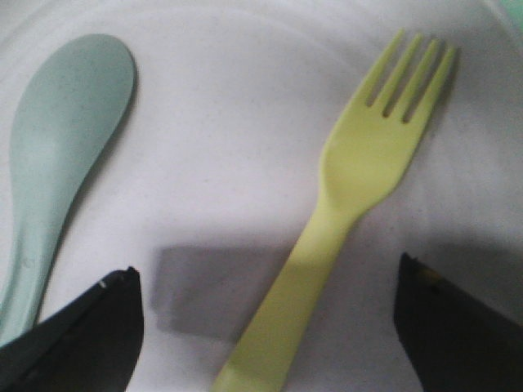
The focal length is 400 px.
Suppose the photo fades out column by column, beginning on the left. Is the muted green spoon seen at [77, 97] gone before the middle of the picture? yes
Would the muted green spoon seen at [77, 97] be left of centre in a horizontally flipped copy of this image? no
